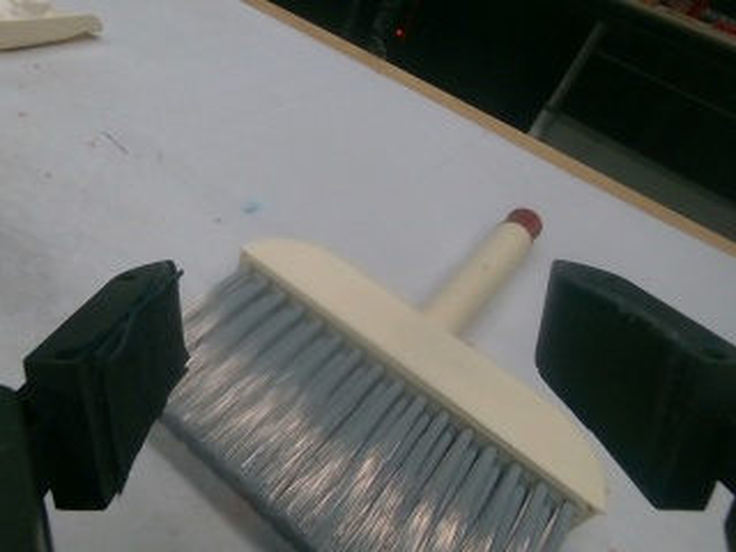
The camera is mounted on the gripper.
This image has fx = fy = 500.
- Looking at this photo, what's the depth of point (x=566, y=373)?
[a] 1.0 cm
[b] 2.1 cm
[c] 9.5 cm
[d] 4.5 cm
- [c] 9.5 cm
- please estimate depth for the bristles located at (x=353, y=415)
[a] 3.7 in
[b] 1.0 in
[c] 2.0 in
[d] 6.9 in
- [d] 6.9 in
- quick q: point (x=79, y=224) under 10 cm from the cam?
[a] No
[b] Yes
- [a] No
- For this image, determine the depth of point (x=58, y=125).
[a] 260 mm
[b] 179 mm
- [a] 260 mm
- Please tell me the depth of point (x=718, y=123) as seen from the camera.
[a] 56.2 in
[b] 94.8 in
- [a] 56.2 in
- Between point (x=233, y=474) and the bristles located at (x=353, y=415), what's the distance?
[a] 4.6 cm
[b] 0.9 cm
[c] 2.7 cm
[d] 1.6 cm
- [a] 4.6 cm
